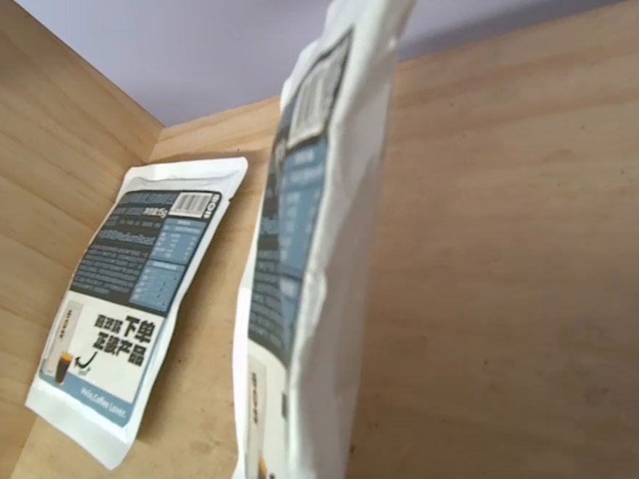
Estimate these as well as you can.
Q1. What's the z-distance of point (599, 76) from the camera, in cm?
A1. Approximately 16cm.

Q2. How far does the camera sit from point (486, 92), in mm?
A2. It's roughly 181mm from the lens.

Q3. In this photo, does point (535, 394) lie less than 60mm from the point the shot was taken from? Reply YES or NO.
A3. NO

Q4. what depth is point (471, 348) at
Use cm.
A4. About 14cm from the camera.

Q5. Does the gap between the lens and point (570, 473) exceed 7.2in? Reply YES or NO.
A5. NO

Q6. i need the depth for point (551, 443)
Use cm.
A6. The camera is 12cm from point (551, 443).

